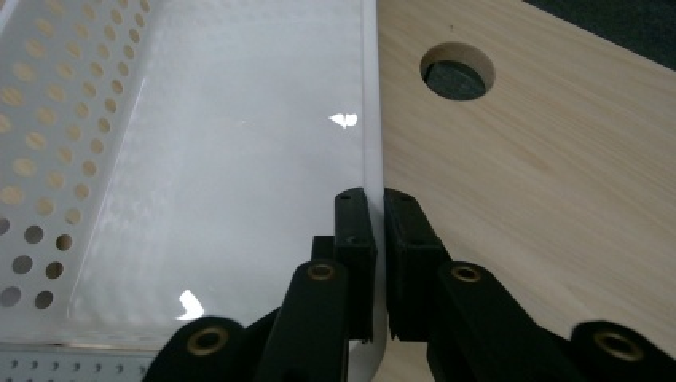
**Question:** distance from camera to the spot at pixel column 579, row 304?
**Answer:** Around 17.6 centimetres

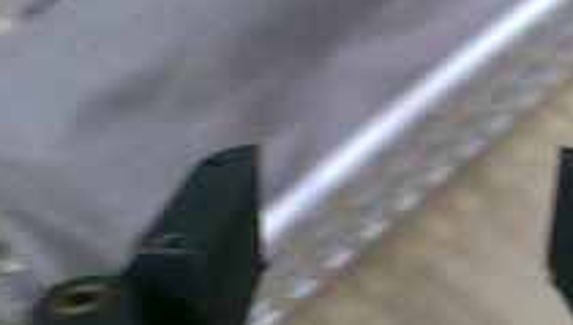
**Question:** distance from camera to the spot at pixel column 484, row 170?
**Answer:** Around 20.5 centimetres

